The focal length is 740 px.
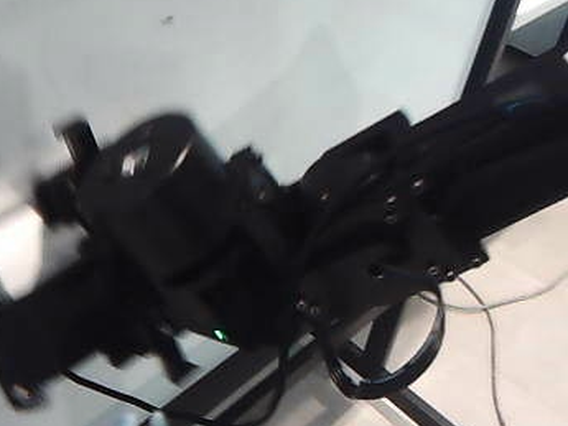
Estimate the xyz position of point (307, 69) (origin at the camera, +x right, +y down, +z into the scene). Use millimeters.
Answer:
(21, -127, 661)

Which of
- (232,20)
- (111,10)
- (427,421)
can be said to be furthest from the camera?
(427,421)

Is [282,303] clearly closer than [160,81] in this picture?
Yes

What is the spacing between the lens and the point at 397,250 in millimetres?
333

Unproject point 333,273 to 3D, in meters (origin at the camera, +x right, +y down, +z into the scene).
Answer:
(0.022, 0.027, 0.344)

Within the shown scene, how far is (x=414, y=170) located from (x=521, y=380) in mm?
1363

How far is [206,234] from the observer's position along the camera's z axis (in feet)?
1.037

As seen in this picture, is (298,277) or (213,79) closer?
(298,277)

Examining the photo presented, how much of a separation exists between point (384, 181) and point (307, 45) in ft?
1.120

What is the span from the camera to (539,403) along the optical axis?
1.536 m

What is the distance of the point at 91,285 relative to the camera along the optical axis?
0.369 m

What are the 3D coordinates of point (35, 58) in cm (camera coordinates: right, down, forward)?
(-14.4, -9.0, 41.8)

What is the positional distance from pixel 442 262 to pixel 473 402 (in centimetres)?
125.9

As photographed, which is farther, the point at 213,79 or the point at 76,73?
the point at 213,79

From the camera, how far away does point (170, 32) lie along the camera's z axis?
495mm

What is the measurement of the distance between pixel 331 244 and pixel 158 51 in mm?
227

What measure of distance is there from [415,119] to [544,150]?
63.0 centimetres

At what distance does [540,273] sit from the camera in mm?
1822

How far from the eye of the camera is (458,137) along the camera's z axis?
1.022 feet

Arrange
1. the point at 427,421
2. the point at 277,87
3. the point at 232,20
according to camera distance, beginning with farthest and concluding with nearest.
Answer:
the point at 427,421 → the point at 277,87 → the point at 232,20

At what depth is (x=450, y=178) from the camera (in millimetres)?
317

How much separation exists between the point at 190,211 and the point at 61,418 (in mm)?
428

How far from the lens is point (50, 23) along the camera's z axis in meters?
0.413
